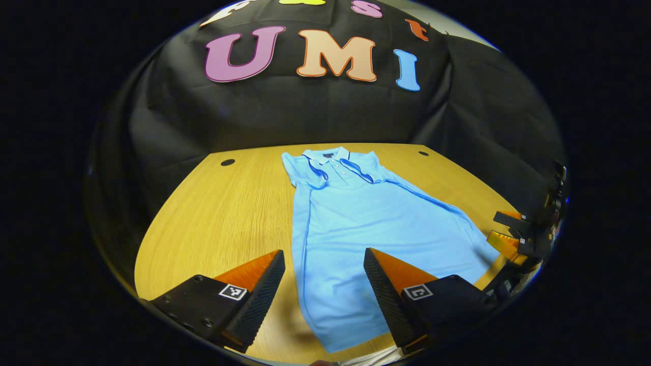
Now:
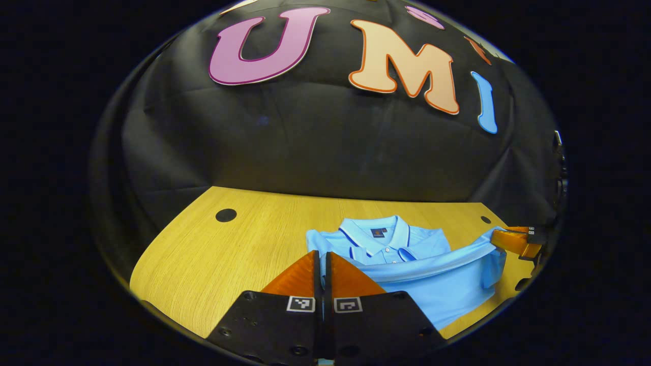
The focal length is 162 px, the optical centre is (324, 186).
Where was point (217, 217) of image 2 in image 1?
[222, 164]
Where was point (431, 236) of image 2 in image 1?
[365, 155]
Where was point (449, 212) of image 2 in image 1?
[386, 147]
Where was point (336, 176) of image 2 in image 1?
[297, 129]
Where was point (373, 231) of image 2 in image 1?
[324, 154]
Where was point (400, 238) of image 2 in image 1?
[342, 156]
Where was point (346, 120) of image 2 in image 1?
[297, 95]
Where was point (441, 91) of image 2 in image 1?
[361, 68]
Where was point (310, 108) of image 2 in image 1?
[275, 91]
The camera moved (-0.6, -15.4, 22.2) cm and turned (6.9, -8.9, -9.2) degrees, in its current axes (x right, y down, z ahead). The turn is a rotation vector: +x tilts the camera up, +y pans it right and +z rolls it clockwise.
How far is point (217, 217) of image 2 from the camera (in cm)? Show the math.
Same point in image 1: (222, 164)
Lens distortion: too large to triangulate
Depth ≈ 30.8 cm
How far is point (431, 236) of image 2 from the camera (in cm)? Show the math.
Same point in image 1: (365, 155)
Lens distortion: too large to triangulate
Depth ≈ 28.9 cm
